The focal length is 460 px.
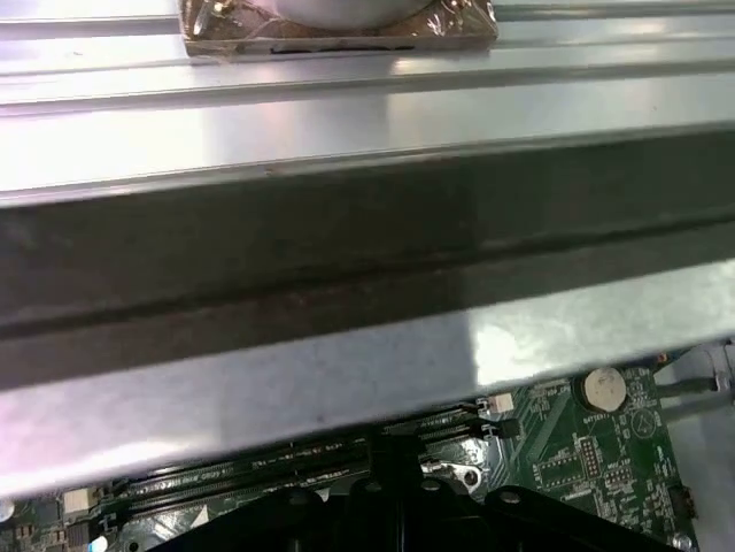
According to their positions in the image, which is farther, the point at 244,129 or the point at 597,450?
the point at 244,129

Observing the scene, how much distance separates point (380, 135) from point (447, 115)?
0.125 feet

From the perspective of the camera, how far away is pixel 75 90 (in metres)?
0.202

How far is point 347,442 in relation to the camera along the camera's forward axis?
0.575 feet

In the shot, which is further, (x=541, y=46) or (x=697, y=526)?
(x=541, y=46)

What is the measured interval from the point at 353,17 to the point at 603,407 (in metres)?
0.209

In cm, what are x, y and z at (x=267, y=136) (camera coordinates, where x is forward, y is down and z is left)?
(21.6, -6.9, 4.6)

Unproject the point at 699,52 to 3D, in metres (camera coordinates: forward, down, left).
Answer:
(0.274, -0.139, -0.204)

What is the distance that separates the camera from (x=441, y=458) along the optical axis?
0.179m

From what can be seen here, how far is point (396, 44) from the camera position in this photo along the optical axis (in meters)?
0.230

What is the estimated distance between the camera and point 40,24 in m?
0.203

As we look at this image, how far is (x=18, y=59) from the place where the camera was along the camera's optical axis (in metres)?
0.199

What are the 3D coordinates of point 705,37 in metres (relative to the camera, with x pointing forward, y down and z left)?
(0.277, -0.149, -0.209)

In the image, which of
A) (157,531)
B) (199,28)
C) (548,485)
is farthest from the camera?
(199,28)

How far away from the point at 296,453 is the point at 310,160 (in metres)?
0.131

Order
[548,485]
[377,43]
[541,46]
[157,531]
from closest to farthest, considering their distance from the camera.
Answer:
[157,531] < [548,485] < [377,43] < [541,46]

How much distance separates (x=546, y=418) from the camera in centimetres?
19.2

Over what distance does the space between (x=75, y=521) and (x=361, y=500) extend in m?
0.101

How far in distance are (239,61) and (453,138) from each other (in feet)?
0.367

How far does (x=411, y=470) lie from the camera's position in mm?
122

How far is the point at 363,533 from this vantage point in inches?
3.65

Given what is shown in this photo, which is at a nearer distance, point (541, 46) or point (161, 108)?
point (161, 108)

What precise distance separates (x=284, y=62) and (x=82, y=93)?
0.304 ft
